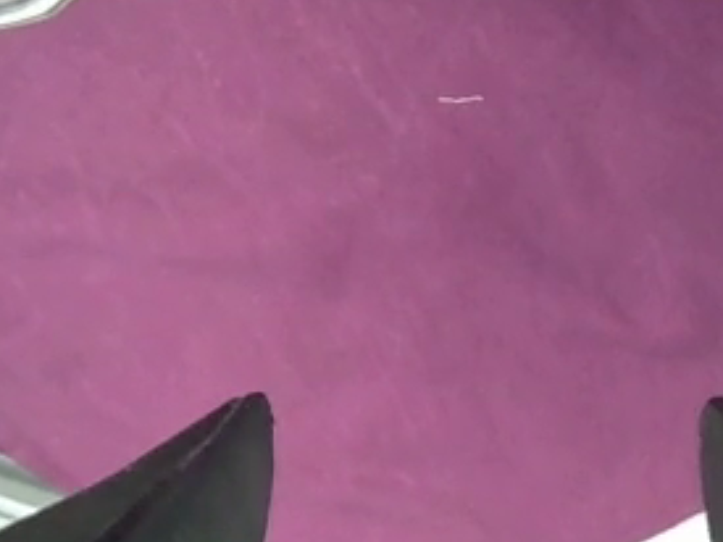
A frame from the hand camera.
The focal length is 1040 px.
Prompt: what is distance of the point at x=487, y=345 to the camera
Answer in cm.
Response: 24.8 cm

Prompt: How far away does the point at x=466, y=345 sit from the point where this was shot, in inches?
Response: 9.9 in

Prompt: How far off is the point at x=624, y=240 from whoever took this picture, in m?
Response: 0.207 m

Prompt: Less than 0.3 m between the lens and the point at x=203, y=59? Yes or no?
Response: yes

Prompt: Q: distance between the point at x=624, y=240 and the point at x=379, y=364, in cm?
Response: 8.5 cm

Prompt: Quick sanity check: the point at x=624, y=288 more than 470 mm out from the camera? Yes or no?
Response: no

